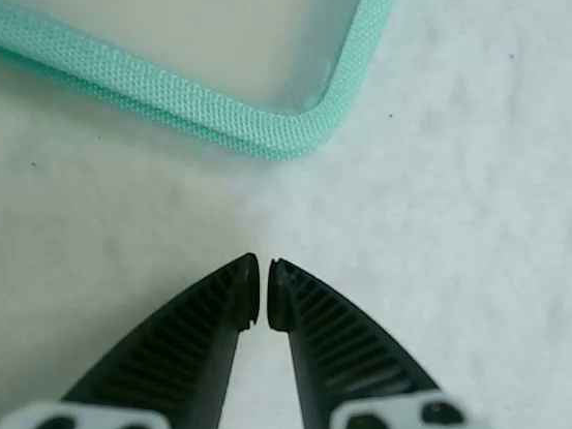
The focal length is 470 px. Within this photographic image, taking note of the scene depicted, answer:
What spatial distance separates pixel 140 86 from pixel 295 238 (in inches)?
2.95

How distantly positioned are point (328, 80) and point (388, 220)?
0.192 ft

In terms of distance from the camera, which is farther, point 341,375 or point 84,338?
point 84,338

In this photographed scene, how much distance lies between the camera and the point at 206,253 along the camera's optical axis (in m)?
0.166

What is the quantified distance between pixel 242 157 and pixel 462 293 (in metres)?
0.103

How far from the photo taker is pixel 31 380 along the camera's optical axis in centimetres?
15.3

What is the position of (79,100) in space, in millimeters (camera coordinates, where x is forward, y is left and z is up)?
(160, 70, 39)

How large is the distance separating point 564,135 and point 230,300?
16.5 centimetres

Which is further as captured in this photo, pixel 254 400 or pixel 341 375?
pixel 254 400

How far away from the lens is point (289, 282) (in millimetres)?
126

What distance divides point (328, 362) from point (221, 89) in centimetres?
10.6

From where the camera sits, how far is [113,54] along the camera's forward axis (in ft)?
0.508

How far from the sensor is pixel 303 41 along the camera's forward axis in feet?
0.563

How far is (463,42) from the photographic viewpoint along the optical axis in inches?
7.57

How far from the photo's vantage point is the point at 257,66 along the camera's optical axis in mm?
168

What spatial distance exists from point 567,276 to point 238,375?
0.470 feet

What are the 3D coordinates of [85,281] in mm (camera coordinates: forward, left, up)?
(158, 67, -22)

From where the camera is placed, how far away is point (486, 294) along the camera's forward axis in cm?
18.9

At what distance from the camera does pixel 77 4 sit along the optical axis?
159 mm

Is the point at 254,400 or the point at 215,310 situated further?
the point at 254,400

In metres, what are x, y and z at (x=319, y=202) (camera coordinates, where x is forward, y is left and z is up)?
(0.177, -0.013, 0.005)
